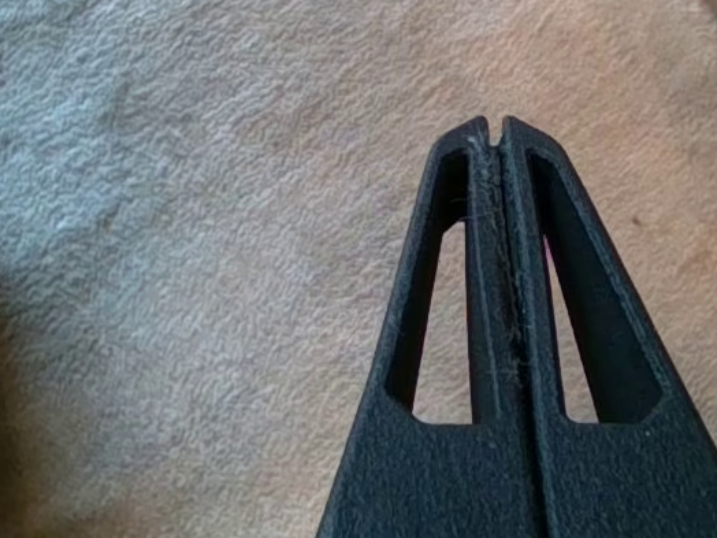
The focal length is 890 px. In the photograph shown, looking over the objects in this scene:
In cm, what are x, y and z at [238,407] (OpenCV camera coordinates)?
(-8.7, 10.2, 68.1)

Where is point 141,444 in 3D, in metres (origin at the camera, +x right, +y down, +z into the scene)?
(-0.157, 0.128, 0.682)

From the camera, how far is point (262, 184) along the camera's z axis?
68.8cm

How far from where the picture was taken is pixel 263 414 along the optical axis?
680 mm

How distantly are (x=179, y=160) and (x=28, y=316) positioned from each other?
0.524ft

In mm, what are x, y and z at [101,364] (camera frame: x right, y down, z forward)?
(-188, 70, 686)

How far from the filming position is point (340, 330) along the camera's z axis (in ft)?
2.235

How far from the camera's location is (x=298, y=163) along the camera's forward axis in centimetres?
68.7

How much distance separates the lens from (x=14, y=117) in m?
0.698

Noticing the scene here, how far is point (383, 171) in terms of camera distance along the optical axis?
68.5 centimetres

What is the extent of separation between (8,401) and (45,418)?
0.030m

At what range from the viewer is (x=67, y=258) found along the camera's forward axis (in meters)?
0.691

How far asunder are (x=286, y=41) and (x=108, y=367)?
27.8 centimetres

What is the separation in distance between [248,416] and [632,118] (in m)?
0.368

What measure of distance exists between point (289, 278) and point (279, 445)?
12.2 cm

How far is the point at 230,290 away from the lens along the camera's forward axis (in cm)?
68.5

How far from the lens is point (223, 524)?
0.677 m

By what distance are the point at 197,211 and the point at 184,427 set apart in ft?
0.523
